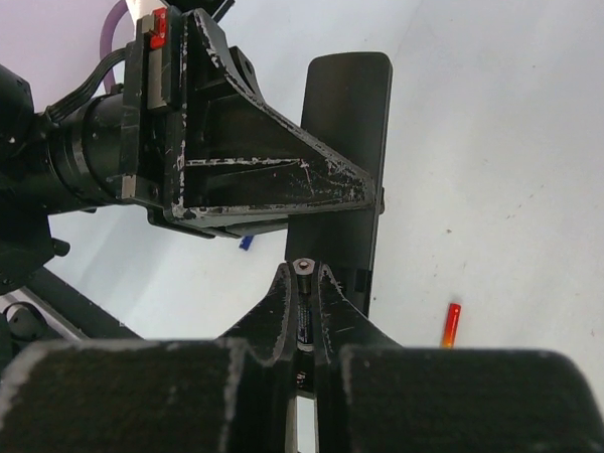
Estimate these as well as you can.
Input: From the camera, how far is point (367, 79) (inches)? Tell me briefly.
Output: Point (367, 79) lies at roughly 6.7 in from the camera.
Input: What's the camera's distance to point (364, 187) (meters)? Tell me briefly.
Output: From the lens, point (364, 187) is about 0.153 m away.
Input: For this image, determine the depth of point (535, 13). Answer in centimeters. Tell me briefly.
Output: In camera coordinates, point (535, 13) has a depth of 44.0 cm.
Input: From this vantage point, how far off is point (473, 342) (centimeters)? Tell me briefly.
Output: The range from the camera to point (473, 342) is 33.5 cm.
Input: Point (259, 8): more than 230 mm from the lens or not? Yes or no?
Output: yes
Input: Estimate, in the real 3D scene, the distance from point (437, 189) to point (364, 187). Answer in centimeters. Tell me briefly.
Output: The vector from point (437, 189) to point (364, 187) has a length of 26.8 cm.
